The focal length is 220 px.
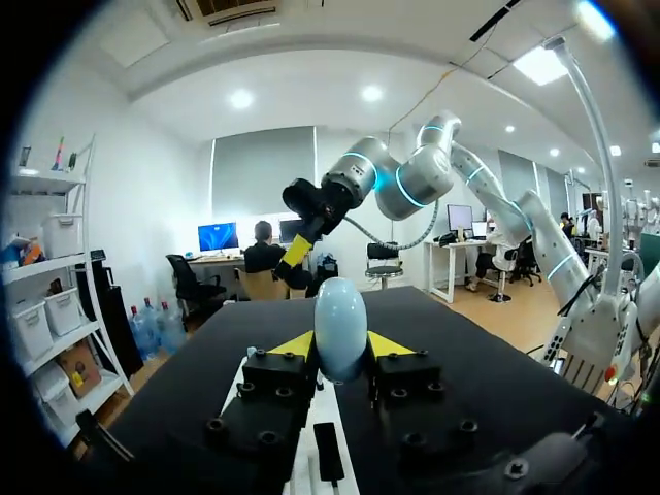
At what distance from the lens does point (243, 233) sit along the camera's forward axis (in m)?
2.747

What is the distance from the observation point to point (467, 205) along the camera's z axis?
102.42 inches

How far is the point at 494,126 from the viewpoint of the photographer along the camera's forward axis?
2.235 metres

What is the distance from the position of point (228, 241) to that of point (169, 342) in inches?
60.14

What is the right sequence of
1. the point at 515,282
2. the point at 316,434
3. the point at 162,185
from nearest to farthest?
the point at 316,434
the point at 162,185
the point at 515,282

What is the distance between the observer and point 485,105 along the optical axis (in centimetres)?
177.2

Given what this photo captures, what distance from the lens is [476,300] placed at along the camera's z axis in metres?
2.209

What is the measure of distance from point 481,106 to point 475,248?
2070 mm

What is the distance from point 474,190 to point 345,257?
2372 millimetres

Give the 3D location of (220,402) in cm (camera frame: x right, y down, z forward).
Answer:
(-17.5, 22.0, 22.3)

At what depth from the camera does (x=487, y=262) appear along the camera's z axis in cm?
222.8

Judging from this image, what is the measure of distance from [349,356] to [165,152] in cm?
302.7

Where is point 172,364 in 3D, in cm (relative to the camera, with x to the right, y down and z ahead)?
(-33.0, 22.2, 28.8)

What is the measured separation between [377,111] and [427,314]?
2.744 meters

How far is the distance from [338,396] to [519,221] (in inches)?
25.20

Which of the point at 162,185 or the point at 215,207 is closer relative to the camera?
the point at 162,185

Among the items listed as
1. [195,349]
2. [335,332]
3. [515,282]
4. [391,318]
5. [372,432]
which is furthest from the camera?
[515,282]

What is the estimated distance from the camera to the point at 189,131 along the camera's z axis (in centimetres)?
205.8

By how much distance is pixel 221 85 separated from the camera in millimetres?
1401

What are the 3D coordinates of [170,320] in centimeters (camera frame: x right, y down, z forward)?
(-146.6, 59.2, 138.4)

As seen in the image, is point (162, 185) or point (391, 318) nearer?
point (391, 318)

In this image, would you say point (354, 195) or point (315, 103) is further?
point (315, 103)

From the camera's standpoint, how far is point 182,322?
5.016 ft
